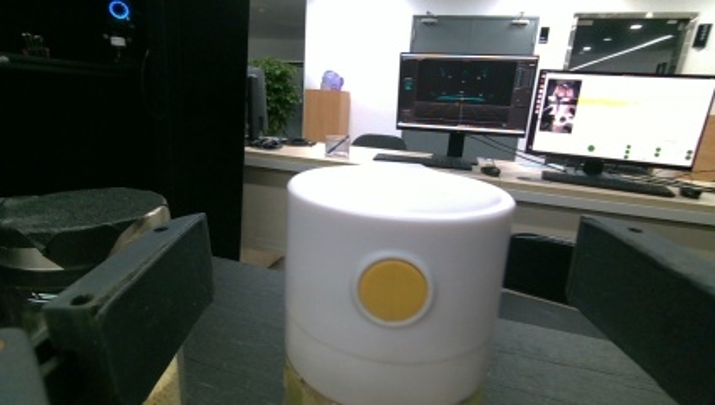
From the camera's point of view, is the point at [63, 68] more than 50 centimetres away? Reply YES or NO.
YES
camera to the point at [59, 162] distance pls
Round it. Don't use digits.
one hundred sixteen centimetres
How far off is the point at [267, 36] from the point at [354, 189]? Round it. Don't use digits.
five hundred thirty-two centimetres
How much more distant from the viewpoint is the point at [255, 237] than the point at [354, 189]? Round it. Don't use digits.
one hundred sixty-eight centimetres
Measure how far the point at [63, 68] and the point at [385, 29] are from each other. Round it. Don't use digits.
three hundred eighty-five centimetres
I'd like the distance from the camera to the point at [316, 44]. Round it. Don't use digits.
four hundred sixty-four centimetres
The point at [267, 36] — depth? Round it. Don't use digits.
four hundred eighty-one centimetres
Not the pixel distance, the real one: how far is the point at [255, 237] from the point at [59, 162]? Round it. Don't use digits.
eighty-two centimetres
